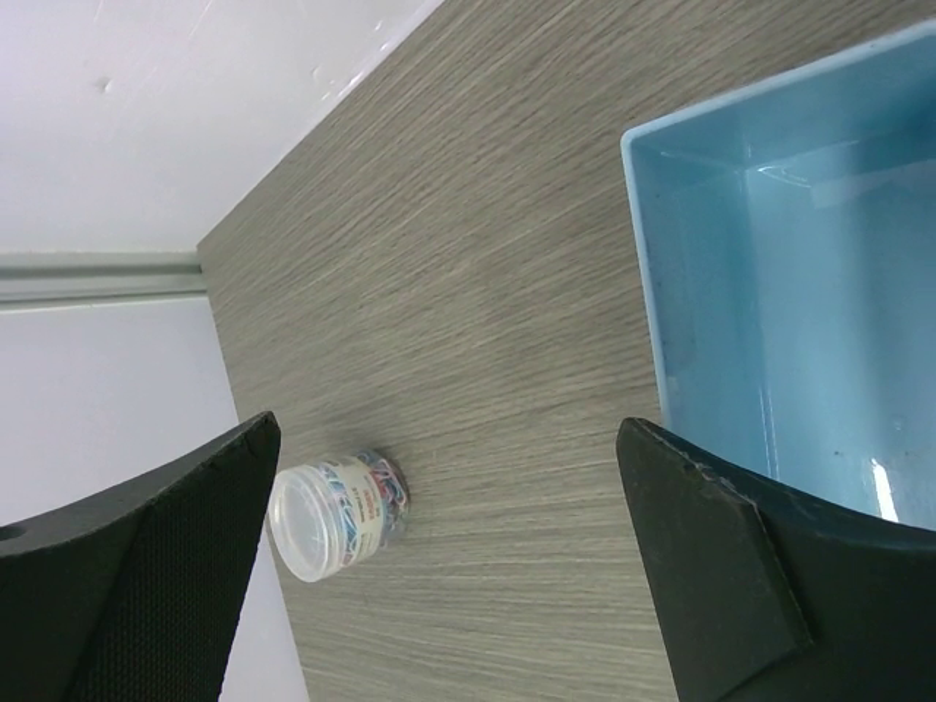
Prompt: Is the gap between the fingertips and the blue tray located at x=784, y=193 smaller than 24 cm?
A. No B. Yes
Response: B.

